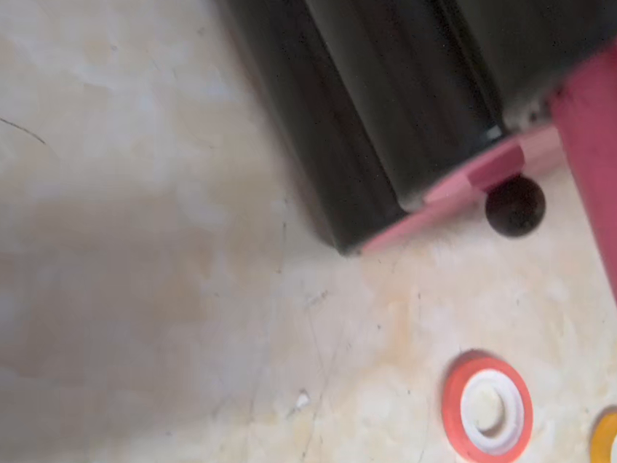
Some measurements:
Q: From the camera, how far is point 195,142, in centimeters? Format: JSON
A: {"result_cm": 23.8}
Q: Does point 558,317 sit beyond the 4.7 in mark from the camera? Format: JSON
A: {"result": true}
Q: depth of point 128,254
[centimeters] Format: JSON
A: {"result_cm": 21.3}
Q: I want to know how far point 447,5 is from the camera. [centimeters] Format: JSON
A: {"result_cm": 13.5}
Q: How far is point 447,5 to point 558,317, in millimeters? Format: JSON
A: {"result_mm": 206}
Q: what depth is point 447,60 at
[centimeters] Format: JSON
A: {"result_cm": 14.0}
